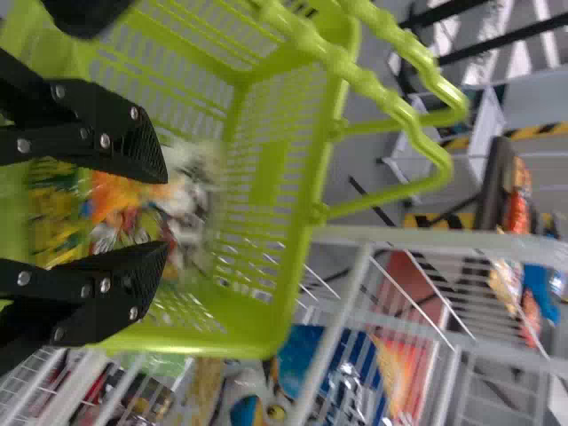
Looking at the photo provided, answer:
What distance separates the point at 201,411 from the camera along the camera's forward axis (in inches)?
17.64

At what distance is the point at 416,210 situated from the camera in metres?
2.081

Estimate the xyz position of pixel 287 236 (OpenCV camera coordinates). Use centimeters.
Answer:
(-0.1, 2.4, 32.5)

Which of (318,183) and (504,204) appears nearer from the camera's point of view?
(318,183)

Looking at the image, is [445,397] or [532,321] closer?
[445,397]

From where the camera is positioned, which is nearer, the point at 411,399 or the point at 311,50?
the point at 311,50

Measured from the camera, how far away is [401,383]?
15.76 inches

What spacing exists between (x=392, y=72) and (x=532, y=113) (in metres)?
0.845

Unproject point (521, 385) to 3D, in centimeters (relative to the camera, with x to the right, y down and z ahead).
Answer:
(84.0, 63.1, 124.6)

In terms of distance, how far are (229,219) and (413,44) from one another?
28.2cm

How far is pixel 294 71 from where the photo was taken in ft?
1.281

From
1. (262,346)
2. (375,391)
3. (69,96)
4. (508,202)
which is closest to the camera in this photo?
(69,96)

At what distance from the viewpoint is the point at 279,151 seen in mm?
371

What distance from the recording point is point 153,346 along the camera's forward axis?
25.2 cm

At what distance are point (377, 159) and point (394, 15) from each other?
838 millimetres

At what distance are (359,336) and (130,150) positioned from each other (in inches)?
13.78

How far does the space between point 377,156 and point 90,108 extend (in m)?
1.911

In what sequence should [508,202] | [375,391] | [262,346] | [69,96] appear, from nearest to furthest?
[69,96] → [262,346] → [375,391] → [508,202]

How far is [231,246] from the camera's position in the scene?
0.388 metres

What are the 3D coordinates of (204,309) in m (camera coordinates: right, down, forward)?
(-0.082, 0.097, 0.345)

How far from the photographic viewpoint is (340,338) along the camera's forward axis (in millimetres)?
419

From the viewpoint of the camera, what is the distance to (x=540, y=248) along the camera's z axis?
231 millimetres

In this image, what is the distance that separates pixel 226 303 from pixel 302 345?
0.452 feet
